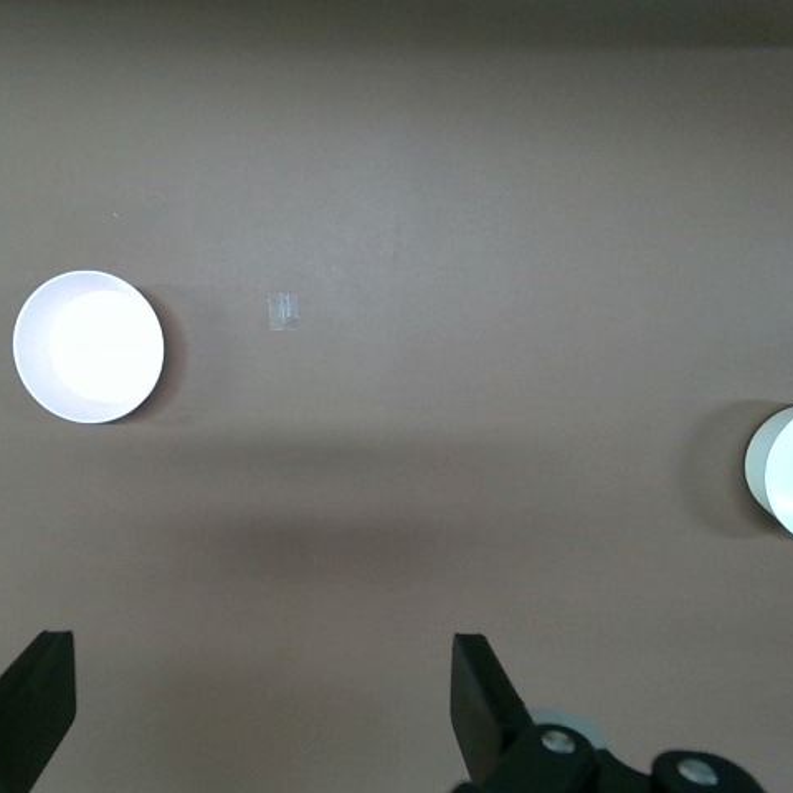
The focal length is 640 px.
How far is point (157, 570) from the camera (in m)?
0.563
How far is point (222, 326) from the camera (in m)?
0.539
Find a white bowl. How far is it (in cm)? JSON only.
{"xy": [90, 342], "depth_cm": 54.3}
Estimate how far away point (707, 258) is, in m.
0.518
